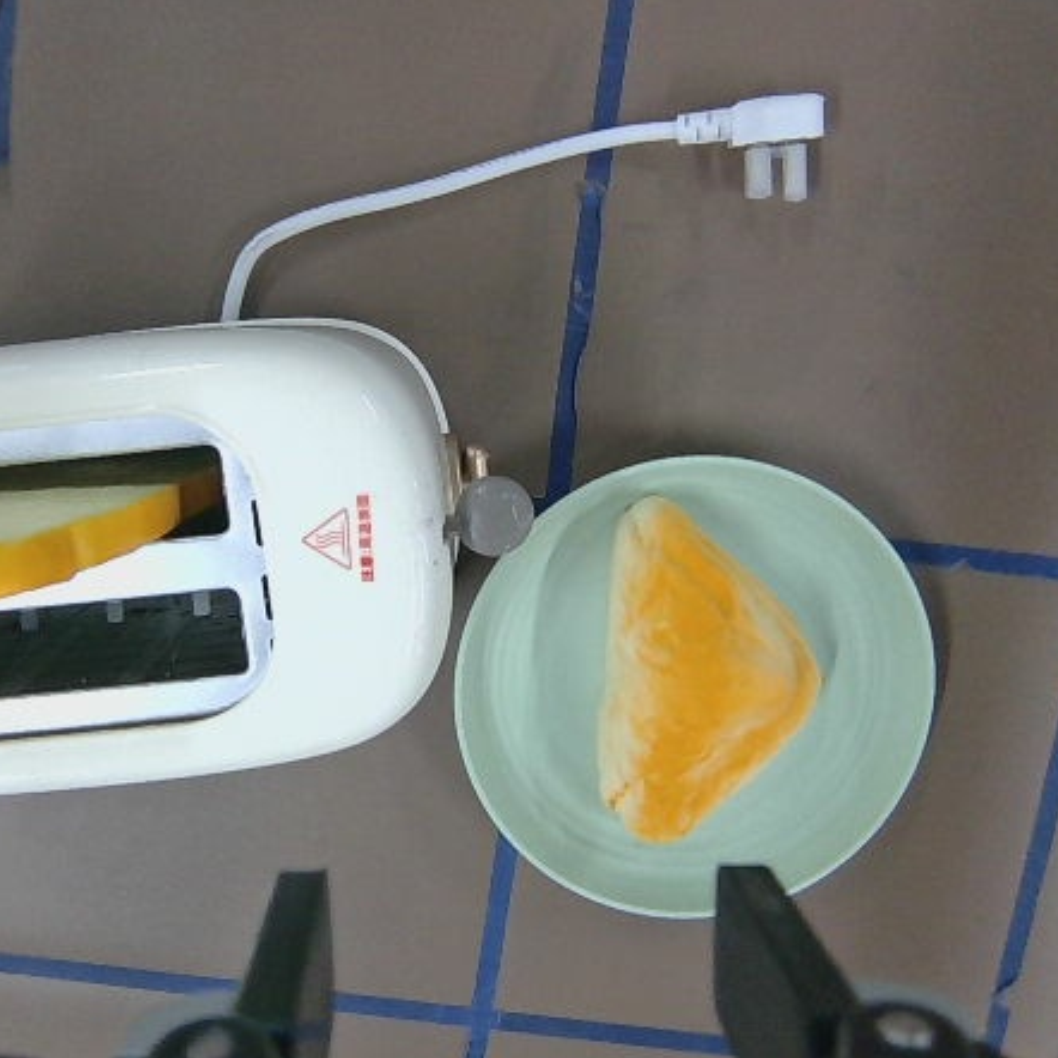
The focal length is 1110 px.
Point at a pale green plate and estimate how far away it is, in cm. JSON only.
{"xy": [532, 645], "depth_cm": 48.0}
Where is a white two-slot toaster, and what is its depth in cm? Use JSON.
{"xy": [276, 630], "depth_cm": 32.1}
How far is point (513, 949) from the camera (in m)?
0.510
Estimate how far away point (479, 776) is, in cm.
47.0
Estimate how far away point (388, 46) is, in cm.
44.3
